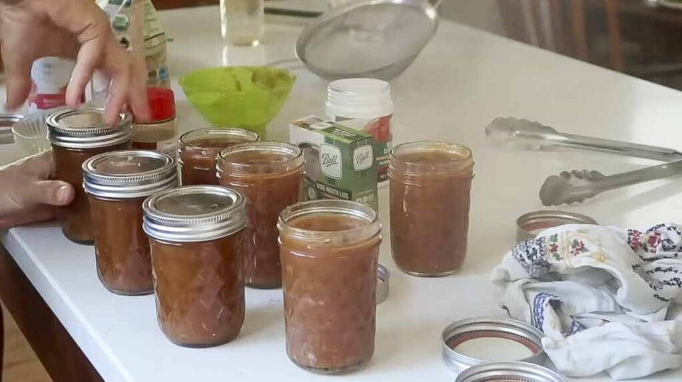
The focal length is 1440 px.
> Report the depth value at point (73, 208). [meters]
approx. 1.261m
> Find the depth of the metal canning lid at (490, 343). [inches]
approx. 43.1in
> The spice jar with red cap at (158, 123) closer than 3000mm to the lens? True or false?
true
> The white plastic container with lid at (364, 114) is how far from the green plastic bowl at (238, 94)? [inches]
approx. 6.8in
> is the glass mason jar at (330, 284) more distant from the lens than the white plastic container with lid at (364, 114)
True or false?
false
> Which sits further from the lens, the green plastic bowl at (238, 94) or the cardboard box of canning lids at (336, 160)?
the green plastic bowl
